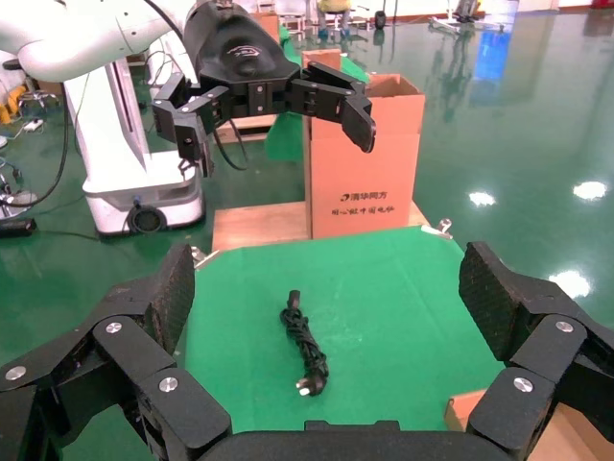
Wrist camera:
Measured from the camera, point (293, 170) is 9.1 ft away.
From where the picture was taken, point (597, 71) is about 12.7 ft away.
Measured from the camera, point (493, 69) is 13.2 ft away.
Point (42, 238) has a depth from the camera of 7.3 ft.
